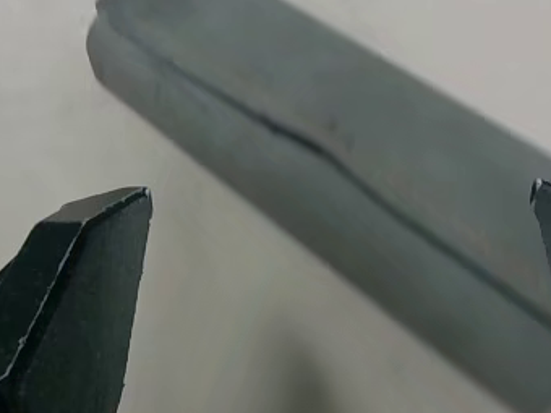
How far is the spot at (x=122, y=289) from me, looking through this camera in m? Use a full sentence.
Relative to the camera, the spot at (x=122, y=289) sits at a depth of 0.094 metres.

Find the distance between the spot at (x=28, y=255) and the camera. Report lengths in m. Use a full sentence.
The image puts the spot at (x=28, y=255) at a depth of 0.072 metres.

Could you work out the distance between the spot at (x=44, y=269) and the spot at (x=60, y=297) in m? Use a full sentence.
The distance of the spot at (x=44, y=269) from the spot at (x=60, y=297) is about 0.004 metres.

